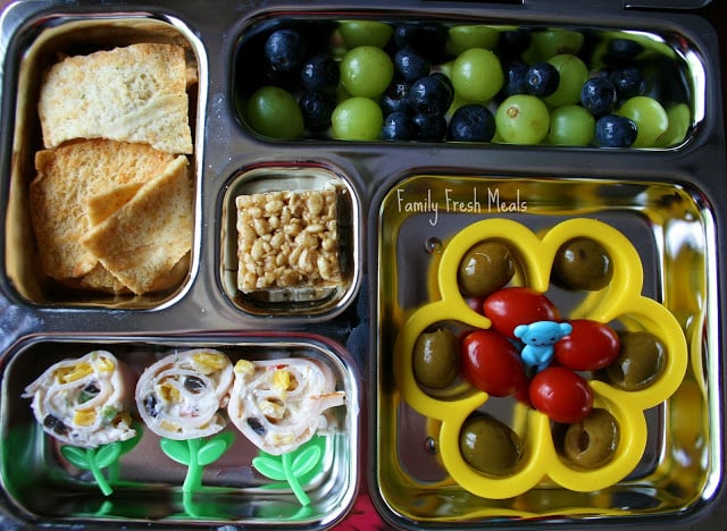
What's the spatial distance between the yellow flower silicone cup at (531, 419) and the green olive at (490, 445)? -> around 0.8 inches
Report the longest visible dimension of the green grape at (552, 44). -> around 0.8 inches
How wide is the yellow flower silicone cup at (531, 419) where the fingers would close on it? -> around 3.6 inches
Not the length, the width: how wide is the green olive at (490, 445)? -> around 0.8 inches
